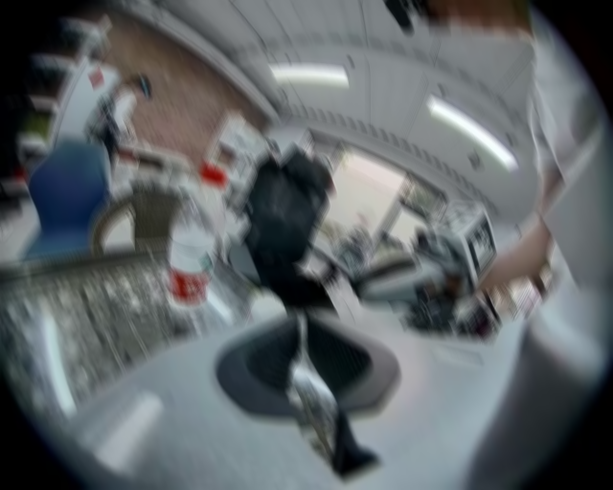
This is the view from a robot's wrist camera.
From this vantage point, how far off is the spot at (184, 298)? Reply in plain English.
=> Close to 0.17 m.
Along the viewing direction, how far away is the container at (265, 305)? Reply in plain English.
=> 0.21 m from the camera.
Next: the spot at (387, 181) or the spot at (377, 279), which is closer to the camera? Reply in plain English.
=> The spot at (377, 279), it seems.
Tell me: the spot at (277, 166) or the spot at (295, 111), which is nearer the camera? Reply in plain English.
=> The spot at (277, 166) is closest.
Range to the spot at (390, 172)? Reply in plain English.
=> I'd say 2.74 m.
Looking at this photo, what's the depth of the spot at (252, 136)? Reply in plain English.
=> The spot at (252, 136) sits about 2.86 m away.
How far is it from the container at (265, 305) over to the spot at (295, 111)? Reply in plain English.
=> My estimate is 4.35 m.
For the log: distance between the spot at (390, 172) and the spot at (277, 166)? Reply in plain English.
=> Approximately 3.10 m.
